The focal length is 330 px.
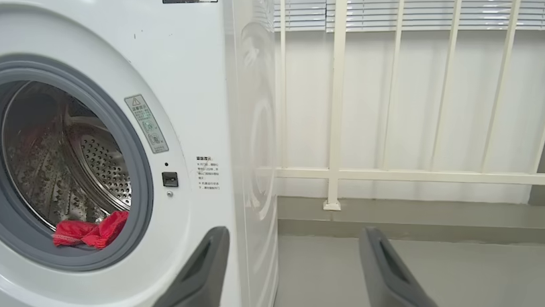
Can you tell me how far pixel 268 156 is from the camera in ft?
2.226

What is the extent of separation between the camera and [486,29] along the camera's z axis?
1.176m

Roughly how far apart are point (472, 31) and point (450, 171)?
512 millimetres

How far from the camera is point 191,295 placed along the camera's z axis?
2.68 inches

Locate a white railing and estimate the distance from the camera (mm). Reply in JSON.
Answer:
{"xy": [458, 177], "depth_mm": 1229}

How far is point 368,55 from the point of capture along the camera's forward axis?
1.239 m

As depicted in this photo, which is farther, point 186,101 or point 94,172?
point 94,172

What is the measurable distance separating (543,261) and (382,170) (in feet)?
1.986

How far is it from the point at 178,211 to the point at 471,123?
1.205m

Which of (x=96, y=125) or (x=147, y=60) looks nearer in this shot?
(x=147, y=60)

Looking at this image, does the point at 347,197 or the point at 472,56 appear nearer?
the point at 472,56

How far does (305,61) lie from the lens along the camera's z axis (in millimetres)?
1234

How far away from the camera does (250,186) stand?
1.767ft

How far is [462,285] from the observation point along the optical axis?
3.022 ft

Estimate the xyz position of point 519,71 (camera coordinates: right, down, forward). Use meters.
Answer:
(0.920, -0.306, 1.203)

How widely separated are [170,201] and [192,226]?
0.052 meters

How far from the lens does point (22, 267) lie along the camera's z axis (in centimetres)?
54.1

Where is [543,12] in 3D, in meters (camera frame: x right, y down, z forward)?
(0.944, -0.493, 1.125)
